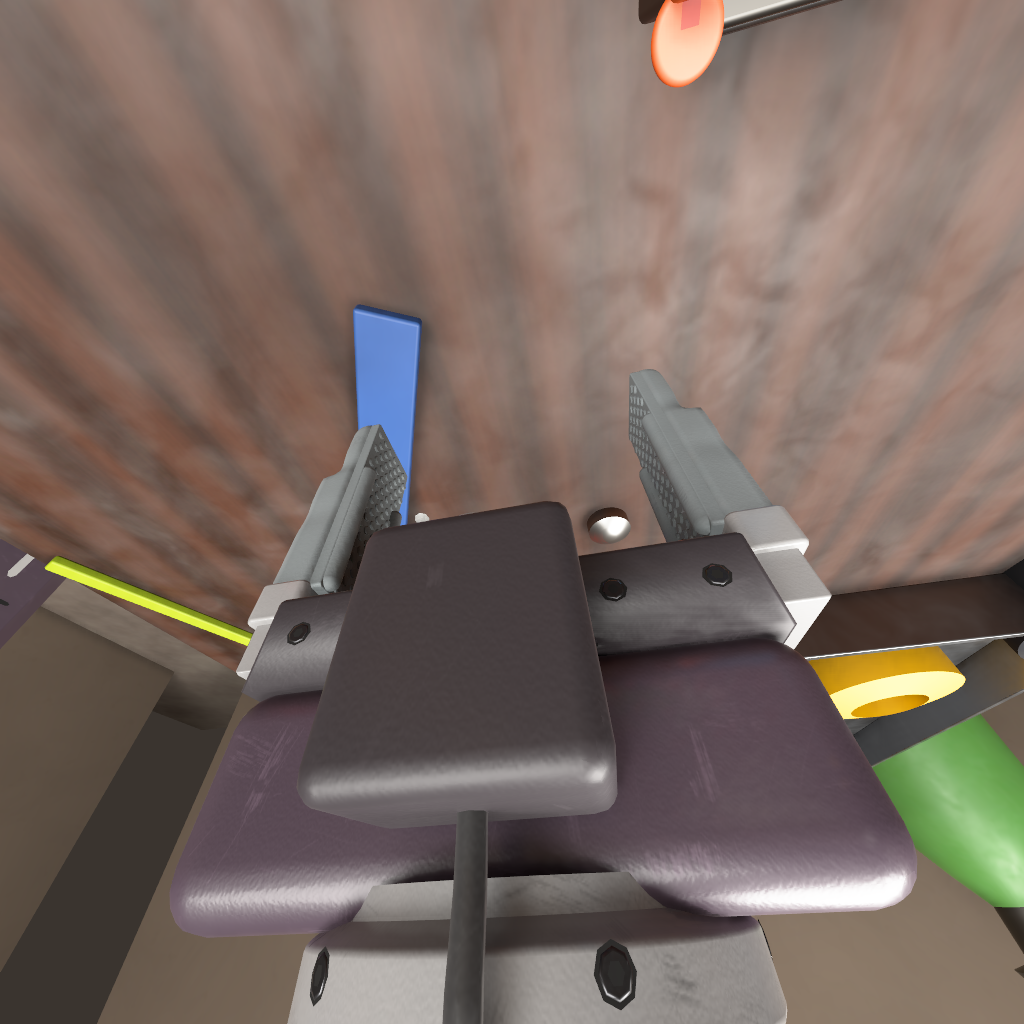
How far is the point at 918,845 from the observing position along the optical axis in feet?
2.976

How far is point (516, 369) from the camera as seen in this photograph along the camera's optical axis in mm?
216

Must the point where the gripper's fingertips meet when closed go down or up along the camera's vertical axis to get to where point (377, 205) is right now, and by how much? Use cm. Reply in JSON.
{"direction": "up", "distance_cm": 9.6}

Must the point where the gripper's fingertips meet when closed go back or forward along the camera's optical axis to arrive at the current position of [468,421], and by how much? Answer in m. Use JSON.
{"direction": "forward", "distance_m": 0.083}

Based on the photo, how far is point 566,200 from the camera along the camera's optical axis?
16.4 cm

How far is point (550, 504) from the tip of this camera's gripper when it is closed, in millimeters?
104

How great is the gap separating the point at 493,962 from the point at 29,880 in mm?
2726

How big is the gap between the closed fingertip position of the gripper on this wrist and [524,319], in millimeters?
78

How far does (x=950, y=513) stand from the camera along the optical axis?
315 mm

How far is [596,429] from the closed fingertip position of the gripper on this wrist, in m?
0.108

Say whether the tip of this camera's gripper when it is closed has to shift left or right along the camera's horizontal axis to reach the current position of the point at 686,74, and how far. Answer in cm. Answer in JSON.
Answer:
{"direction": "right", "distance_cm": 4.3}

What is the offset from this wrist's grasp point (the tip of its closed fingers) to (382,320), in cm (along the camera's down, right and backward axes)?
(-5.9, -6.1, -3.2)

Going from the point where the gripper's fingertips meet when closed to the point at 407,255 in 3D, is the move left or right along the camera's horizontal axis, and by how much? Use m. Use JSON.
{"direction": "left", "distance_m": 0.046}

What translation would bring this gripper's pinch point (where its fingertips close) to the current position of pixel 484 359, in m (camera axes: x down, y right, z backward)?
(-0.050, -0.013, -0.056)

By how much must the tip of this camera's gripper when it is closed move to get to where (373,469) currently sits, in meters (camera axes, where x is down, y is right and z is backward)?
(0.018, -0.046, 0.022)

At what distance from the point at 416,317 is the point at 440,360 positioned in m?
0.024

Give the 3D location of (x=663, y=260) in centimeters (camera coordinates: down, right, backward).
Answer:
(-11.8, 7.1, -18.1)

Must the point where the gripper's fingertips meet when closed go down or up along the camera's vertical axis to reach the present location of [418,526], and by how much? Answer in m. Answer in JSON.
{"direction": "down", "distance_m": 0.035}

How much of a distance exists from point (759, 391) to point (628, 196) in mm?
134

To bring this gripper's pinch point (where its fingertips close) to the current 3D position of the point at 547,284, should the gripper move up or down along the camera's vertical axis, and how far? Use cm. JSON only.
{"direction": "up", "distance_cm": 7.7}
